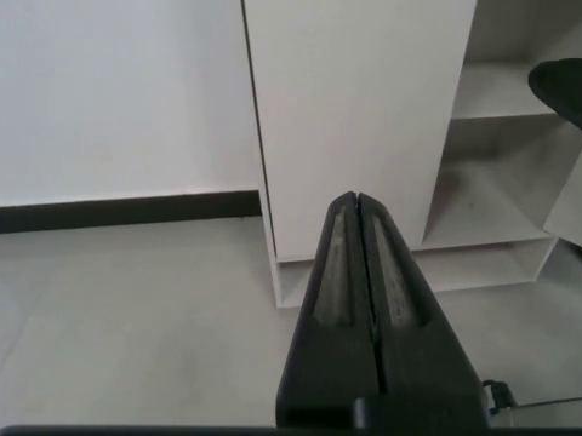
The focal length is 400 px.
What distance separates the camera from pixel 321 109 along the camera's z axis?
1.447 feet

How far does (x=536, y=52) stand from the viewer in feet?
1.960

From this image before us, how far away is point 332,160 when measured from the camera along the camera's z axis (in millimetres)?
486

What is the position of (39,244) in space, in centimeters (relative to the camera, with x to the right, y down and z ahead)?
(-48.2, 5.1, 80.0)

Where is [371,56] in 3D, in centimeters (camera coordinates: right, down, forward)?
(8.5, -16.9, 40.7)

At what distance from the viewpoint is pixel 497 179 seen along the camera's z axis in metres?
0.701

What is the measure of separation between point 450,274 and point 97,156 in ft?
2.212

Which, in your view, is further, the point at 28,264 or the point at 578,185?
the point at 28,264

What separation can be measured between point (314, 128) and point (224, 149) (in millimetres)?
334

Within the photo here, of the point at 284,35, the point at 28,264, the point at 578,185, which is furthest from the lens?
the point at 28,264

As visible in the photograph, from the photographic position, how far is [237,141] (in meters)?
0.744

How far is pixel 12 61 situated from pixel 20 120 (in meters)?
0.102

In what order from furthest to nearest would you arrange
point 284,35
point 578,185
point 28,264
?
point 28,264 → point 578,185 → point 284,35

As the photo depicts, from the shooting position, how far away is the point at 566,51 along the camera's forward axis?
1.752ft

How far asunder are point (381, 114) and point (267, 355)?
389 mm

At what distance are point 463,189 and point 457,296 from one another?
19.1 centimetres

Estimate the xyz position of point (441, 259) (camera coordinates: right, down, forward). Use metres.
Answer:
(0.281, 0.078, 0.710)

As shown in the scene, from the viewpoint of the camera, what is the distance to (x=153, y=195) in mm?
808

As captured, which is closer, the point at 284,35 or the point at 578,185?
the point at 284,35

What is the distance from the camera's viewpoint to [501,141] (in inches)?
28.58

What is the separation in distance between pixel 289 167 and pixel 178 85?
0.995 ft

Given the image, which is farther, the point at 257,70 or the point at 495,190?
the point at 495,190

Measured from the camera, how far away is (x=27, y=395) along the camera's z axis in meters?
0.573
